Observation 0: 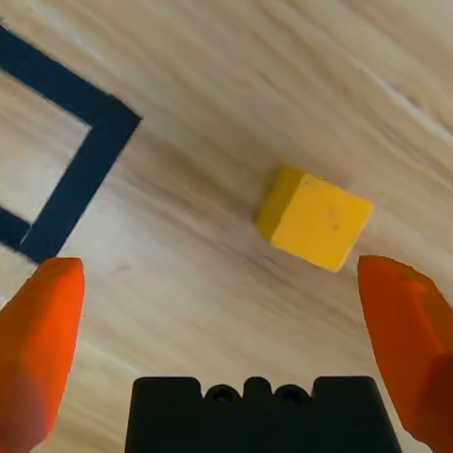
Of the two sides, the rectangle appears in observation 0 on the left.
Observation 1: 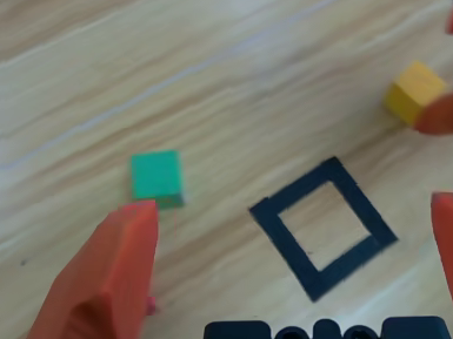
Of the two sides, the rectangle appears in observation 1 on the right.
